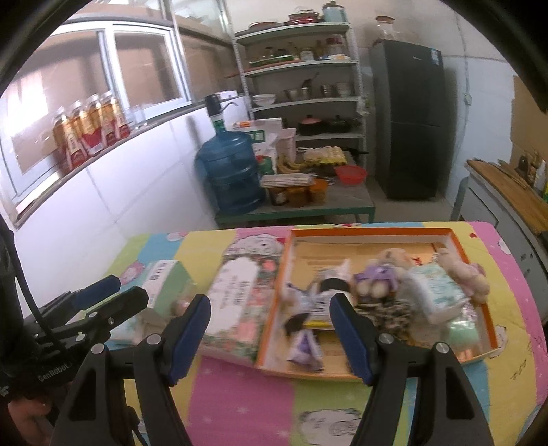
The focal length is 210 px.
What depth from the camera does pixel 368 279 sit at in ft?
0.793

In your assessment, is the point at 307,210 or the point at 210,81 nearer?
the point at 307,210

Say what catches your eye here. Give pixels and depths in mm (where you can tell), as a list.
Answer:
- big blue water jug (229,172)
- dark fridge (408,117): 1219 mm
- low green table (331,211): 941 mm
- metal shelf rack (320,102)
- red bowl (350,173): 1089 mm

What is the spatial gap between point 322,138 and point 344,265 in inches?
69.65

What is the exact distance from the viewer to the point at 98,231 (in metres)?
0.428

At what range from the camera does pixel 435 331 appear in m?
0.175

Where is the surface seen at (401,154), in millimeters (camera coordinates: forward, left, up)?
(1451, -1114, 729)

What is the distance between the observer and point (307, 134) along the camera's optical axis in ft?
5.769

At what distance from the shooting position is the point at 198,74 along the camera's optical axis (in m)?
1.204

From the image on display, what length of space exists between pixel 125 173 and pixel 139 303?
0.587 meters

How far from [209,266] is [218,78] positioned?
1961 mm

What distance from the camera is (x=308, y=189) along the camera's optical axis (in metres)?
0.947

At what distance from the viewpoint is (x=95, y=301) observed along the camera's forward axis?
14.6cm

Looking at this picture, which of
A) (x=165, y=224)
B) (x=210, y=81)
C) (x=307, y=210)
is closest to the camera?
(x=165, y=224)

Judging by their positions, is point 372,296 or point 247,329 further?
point 372,296

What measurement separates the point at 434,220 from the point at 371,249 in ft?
5.599

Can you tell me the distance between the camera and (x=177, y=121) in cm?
75.0

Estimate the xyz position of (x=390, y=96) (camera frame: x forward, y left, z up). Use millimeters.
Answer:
(1151, -926, 1112)
